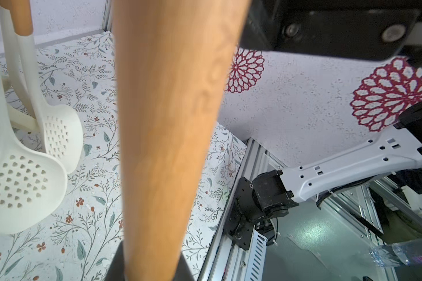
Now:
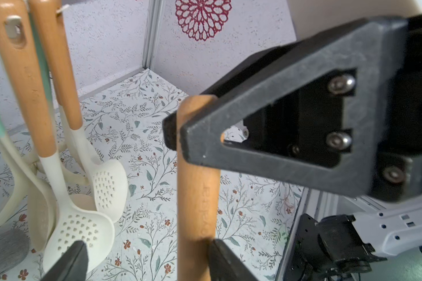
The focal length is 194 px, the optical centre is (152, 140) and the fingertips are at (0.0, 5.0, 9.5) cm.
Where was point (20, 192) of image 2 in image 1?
out of view
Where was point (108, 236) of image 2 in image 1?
[60, 187]
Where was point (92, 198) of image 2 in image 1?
[41, 144]
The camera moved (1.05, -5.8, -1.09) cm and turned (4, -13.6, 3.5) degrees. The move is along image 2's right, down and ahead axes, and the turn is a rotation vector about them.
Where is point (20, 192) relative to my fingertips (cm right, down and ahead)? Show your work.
Match in image 1: out of view, so can't triangulate
Depth ≈ 27.1 cm
Right of the camera ≈ -18.5 cm
Down from the camera ≈ 6.9 cm
From the fingertips = (right, down, depth) - fingertips = (-18.5, 6.9, 27.1) - (0.0, 5.0, 9.5) = (-18.5, 1.9, 17.6) cm
Is that point where the fingertips would close? no
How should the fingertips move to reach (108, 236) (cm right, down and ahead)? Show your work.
Match in image 1: (60, 187)
Lens distortion: small, but non-square pixels can throw off triangulation
Depth ≈ 31.4 cm
Right of the camera ≈ -7.1 cm
Down from the camera ≈ 14.7 cm
From the fingertips = (right, down, depth) - fingertips = (-7.1, 14.7, 31.4) - (0.0, 5.0, 9.5) = (-7.1, 9.7, 21.9) cm
Is that point where the fingertips would close? no
